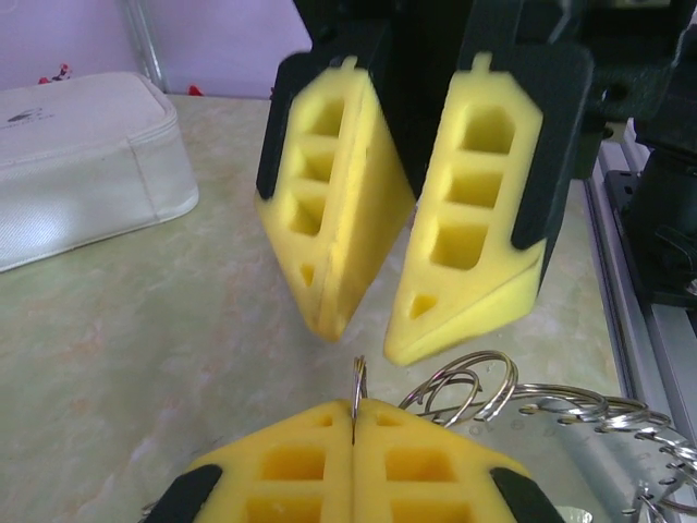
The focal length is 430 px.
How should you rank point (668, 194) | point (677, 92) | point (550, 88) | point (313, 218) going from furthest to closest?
point (668, 194) → point (677, 92) → point (313, 218) → point (550, 88)

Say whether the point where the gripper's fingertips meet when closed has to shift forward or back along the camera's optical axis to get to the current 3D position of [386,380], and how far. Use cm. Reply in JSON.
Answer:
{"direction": "forward", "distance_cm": 17.0}

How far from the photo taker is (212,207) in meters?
0.441

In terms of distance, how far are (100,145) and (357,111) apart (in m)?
0.342

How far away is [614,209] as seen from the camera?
15.60 inches

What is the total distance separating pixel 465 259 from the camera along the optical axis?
0.314 feet

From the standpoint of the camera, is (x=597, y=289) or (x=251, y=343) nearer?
(x=251, y=343)

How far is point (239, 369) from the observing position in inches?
10.91

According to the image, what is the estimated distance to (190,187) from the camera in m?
0.432

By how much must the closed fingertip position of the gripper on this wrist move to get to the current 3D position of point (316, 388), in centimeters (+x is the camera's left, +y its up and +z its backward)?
(2.1, -4.9, -16.8)

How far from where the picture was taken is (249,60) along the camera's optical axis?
0.738 meters

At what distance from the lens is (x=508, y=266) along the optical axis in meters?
0.082

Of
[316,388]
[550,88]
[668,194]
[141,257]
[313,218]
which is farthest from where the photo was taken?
[141,257]

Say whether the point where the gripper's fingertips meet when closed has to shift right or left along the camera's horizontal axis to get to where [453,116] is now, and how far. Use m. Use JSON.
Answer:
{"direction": "right", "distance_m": 0.021}

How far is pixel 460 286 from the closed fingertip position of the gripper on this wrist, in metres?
0.034

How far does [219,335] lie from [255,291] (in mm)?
48

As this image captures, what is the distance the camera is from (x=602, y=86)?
0.348ft

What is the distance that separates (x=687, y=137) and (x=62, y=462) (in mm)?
443

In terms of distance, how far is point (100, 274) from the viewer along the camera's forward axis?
361 mm

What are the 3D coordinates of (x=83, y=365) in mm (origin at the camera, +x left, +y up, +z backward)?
(178, -70, -285)

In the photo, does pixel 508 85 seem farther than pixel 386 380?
No

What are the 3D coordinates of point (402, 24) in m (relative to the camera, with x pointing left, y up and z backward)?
(-0.014, 0.060, -0.107)

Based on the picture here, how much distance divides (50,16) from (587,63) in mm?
781

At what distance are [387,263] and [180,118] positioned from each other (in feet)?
1.560

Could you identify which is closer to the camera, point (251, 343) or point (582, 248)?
point (251, 343)

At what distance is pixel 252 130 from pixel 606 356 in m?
0.515

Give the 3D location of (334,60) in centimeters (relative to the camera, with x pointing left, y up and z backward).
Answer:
(0.3, 4.9, -10.4)
